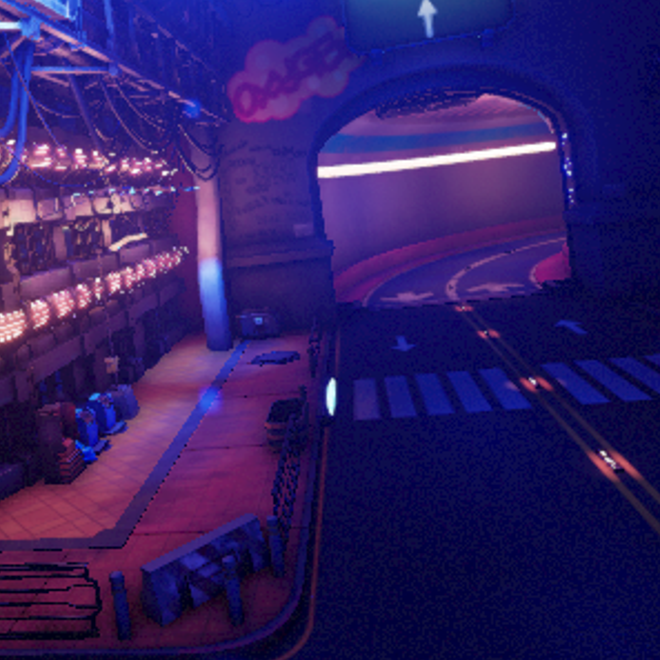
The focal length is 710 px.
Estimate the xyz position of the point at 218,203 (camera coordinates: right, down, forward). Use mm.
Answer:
(-5532, -6286, 33932)

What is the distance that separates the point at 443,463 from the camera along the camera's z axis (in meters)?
18.7

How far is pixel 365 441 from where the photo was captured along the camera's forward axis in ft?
67.6

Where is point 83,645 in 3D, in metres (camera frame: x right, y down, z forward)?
(-4.09, 5.07, 11.82)

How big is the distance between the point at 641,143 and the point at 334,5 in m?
15.5

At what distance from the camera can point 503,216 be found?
70920 mm

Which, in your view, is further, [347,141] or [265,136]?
[347,141]

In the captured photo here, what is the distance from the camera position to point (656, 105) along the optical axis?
34.5 metres

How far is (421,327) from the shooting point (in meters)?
34.7

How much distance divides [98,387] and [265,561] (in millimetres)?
14651

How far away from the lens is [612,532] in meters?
14.9

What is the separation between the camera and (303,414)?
19924 mm

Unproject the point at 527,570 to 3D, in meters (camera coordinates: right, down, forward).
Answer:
(3.22, 4.00, 13.82)

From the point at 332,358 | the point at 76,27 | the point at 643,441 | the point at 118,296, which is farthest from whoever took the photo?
the point at 332,358

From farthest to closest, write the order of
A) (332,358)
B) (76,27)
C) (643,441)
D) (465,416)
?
(332,358) > (465,416) > (643,441) > (76,27)

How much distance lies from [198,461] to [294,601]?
24.3 feet

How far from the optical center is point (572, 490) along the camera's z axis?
16.8 metres

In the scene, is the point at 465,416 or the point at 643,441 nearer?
the point at 643,441

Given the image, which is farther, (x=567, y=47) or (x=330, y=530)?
(x=567, y=47)

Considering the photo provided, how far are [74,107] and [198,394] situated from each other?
40.2 ft

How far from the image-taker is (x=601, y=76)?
34.2 meters

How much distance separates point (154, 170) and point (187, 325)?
31.3 ft

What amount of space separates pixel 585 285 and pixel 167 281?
2104 centimetres
